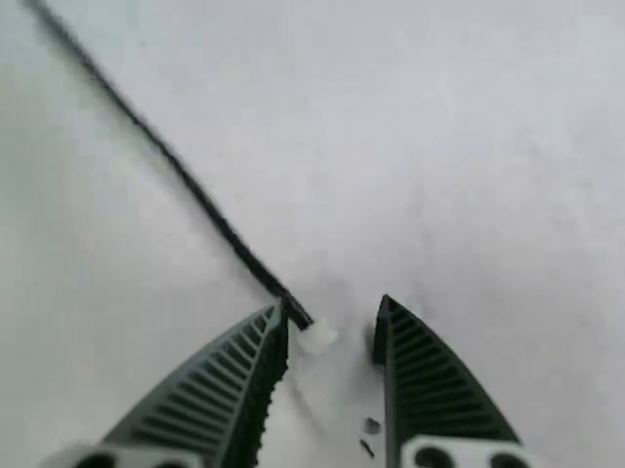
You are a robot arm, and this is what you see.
So is the small white two-prong plug at column 315, row 337 further from the camera than 8 cm, would you say? Write 1 for yes and 0 for no.
1
So is the surface at column 203, row 356 further from the camera than 8 cm, would you say? Write 1 for yes and 0 for no.
1
So is the surface at column 611, row 142 further from the camera than 22 cm, would you say? Write 1 for yes and 0 for no.
0
So is the surface at column 184, row 317 further from the camera than 12 cm, would you say? Write 1 for yes and 0 for no.
1
So is the surface at column 188, row 75 further from the camera than 22 cm, would you say? Write 1 for yes and 0 for no.
0
So is the surface at column 442, row 49 further from the camera than 8 cm, would you say? Write 1 for yes and 0 for no.
1
Distance from the surface at column 442, row 49 to the small white two-prong plug at column 315, row 337?
My estimate is 10.4 cm.
